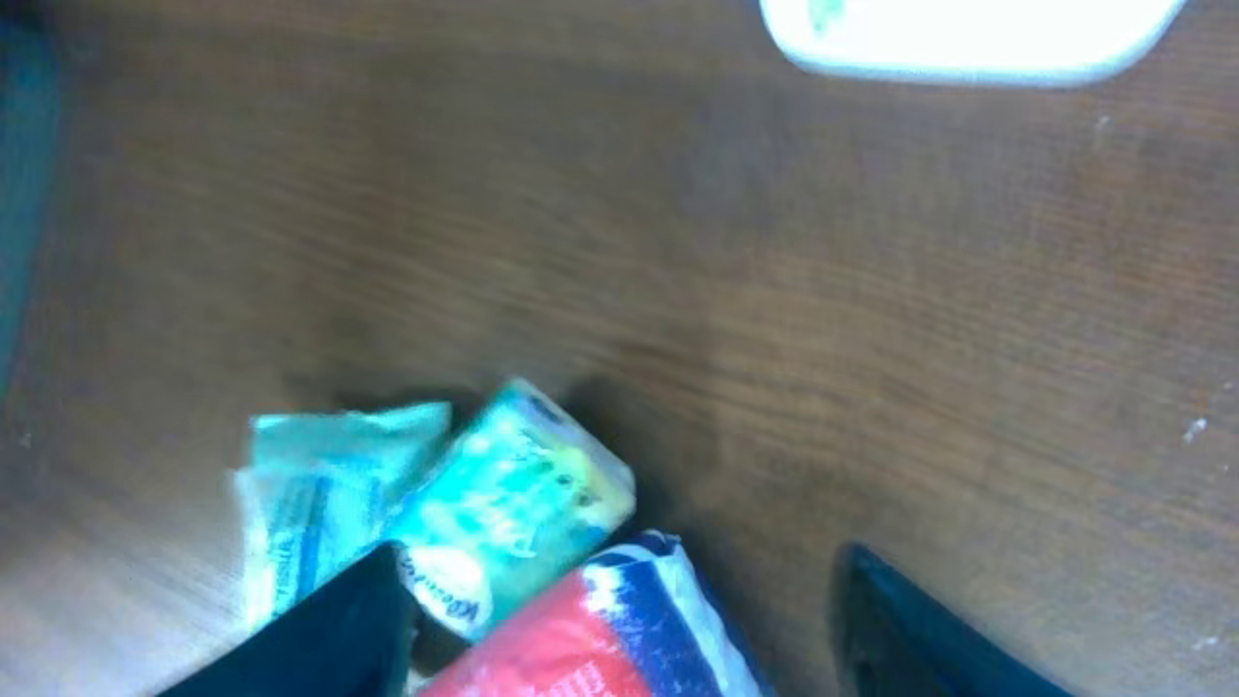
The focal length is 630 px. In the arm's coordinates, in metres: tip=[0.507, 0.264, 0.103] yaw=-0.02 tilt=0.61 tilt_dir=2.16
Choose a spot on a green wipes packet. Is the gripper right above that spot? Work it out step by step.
Green wipes packet: pixel (527, 496)
Going straight down, the gripper lands at: (745, 480)
Offset right in the image ≈ -0.057 m
Offset up in the image ≈ -0.004 m
Image right, in the arm's axes = (cos(yaw), sin(yaw)) = (cos(-0.02), sin(-0.02)) = (1.000, -0.020)
Image up, in the arm's axes = (-sin(yaw), cos(yaw)) = (0.020, 1.000)
Move = offset right × image right + offset up × image up = -0.057 × (1.000, -0.020) + (-0.004) × (0.020, 1.000) = (-0.057, -0.003) m
New position = tip + move = (0.507, 0.264) + (-0.057, -0.003) = (0.450, 0.261) m
Length of the move = √((-0.057)² + (-0.003)²) = 0.057 m
Lined up (within 0.02 m)? 0.057 ≥ 0.02, so no
